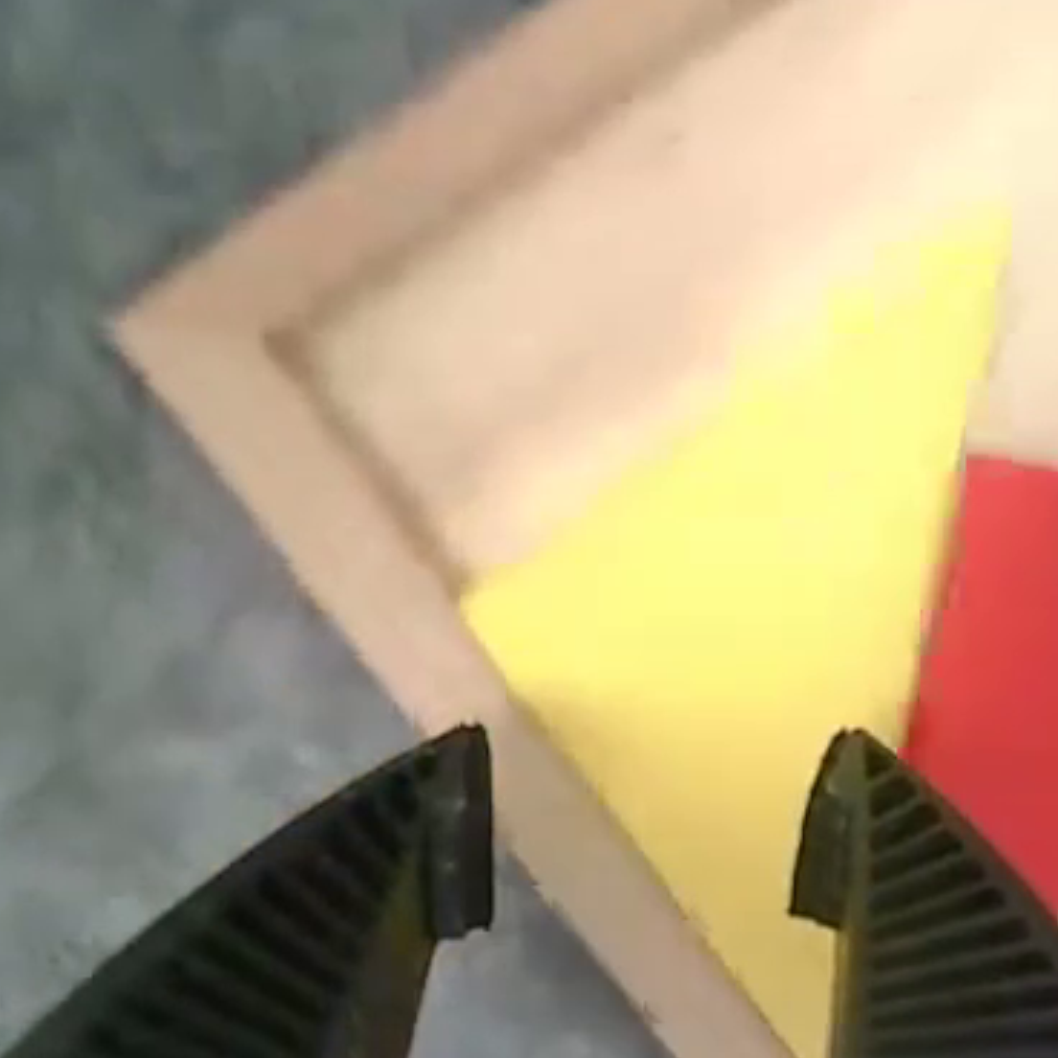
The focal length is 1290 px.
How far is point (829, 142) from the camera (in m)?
0.138
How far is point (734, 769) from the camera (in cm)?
14.5
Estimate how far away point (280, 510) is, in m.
0.133
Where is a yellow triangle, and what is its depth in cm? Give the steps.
Position in the image: (720, 619)
Edges: (533, 556), (919, 648)
Size in pixels = sqrt((919 - 533)^2 + (648 - 556)^2) = 397 px
Physical size: about 4.5 cm
Depth = focal length * physical size / size in pixels = 1290 * 4.5 / 397 = 14.6 cm
